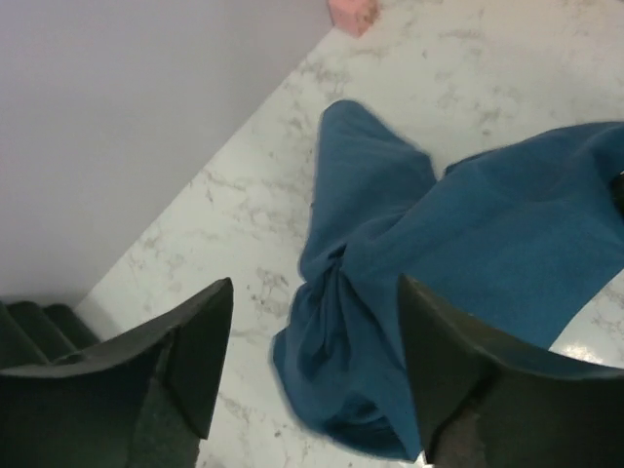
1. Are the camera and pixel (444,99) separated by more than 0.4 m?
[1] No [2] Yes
[2]
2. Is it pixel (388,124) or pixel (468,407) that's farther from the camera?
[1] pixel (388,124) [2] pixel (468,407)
[1]
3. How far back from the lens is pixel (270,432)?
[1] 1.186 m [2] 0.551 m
[2]
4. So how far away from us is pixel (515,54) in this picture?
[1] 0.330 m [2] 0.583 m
[2]
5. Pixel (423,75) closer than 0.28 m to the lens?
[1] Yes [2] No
[2]
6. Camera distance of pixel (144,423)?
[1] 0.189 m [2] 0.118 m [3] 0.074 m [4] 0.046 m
[3]
